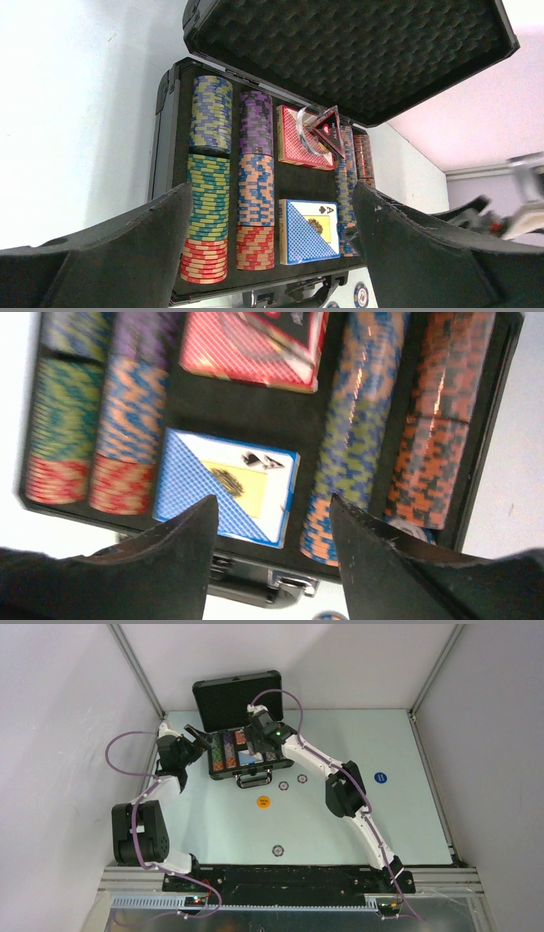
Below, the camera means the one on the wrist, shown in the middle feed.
distance camera to the blue deck at x=221, y=482 - 18.7 cm.
distance camera to the spot at pixel x=338, y=340 - 18.1 cm.
distance camera to the spot at pixel x=244, y=552 - 19.6 cm.
distance camera to the spot at pixel x=469, y=490 - 18.1 cm.
distance camera to the spot at pixel x=501, y=530 - 22.9 cm.
